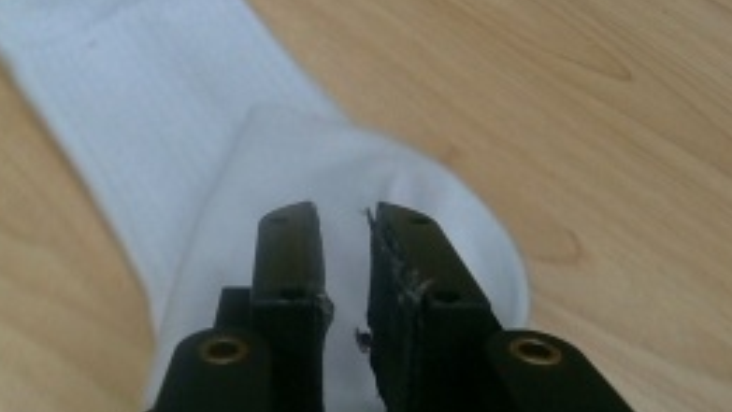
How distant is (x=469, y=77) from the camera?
191 mm

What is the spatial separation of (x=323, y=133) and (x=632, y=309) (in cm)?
9.3

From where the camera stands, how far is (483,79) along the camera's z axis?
0.192 m

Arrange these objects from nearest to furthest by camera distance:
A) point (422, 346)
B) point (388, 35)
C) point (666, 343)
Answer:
point (422, 346) → point (666, 343) → point (388, 35)

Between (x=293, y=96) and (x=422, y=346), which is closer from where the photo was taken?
(x=422, y=346)

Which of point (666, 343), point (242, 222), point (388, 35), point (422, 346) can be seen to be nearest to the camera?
point (422, 346)

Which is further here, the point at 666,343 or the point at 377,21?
the point at 377,21

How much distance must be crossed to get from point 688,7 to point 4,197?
0.726 ft

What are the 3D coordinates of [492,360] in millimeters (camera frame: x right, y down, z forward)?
(14, 18, 73)

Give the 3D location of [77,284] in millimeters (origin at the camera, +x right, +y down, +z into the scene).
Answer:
(-71, 19, 141)

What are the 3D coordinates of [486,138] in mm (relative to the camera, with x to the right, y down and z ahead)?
(34, -19, 182)

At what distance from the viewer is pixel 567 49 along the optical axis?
20.3cm

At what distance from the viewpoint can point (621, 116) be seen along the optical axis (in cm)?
19.5

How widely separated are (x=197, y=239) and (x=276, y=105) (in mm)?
49

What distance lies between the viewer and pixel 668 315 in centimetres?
16.9

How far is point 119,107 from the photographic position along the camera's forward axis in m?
0.158

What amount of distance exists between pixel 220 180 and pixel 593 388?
0.356 feet

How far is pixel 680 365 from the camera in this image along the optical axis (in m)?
0.163

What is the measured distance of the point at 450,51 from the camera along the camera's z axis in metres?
0.194

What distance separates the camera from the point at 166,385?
6.4cm

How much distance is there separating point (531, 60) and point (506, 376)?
0.484ft
